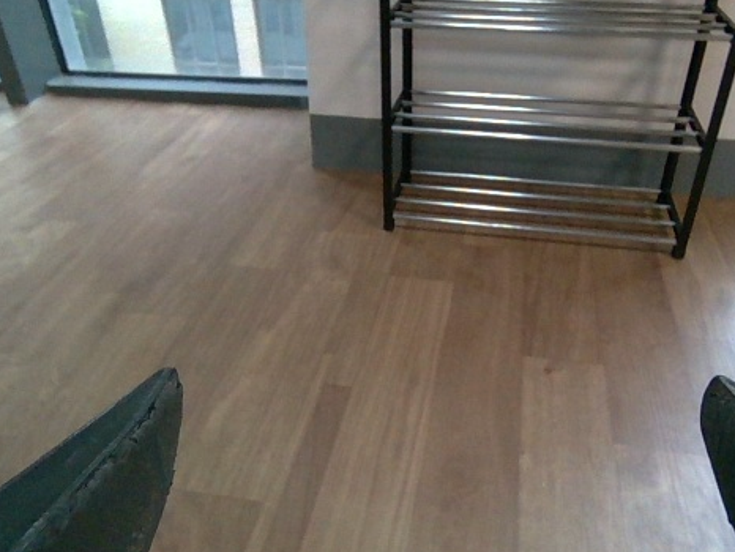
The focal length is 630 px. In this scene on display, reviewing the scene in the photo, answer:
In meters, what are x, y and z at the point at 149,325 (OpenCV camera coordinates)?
(-0.314, 0.071, 0.920)

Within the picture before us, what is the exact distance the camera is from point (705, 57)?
1.070 m

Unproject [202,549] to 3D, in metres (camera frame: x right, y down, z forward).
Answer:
(-0.162, 0.270, 0.634)

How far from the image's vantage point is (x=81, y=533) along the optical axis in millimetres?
74

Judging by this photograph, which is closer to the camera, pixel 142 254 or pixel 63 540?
pixel 63 540

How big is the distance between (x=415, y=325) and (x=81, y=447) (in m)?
0.823

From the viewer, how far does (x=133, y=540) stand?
3.39 inches

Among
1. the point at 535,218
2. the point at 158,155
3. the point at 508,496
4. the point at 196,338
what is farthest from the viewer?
the point at 158,155

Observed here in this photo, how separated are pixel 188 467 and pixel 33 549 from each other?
2.278 ft

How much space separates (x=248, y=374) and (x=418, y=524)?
0.996 feet

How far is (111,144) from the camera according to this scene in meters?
1.473

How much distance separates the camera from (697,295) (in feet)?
3.026

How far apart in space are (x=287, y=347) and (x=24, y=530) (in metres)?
0.808

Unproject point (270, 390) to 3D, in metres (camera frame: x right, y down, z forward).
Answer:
(-0.122, 0.144, 0.805)

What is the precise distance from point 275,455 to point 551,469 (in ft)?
1.009

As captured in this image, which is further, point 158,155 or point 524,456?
point 158,155

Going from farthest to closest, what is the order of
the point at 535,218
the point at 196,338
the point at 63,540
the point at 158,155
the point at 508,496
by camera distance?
the point at 158,155 > the point at 535,218 > the point at 196,338 > the point at 508,496 > the point at 63,540

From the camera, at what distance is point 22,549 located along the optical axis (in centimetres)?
6.5

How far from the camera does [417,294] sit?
0.959 meters

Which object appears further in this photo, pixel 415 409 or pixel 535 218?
pixel 535 218

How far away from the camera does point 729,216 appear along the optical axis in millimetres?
1112

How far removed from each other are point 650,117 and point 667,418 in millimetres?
657

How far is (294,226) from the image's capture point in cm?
114.4
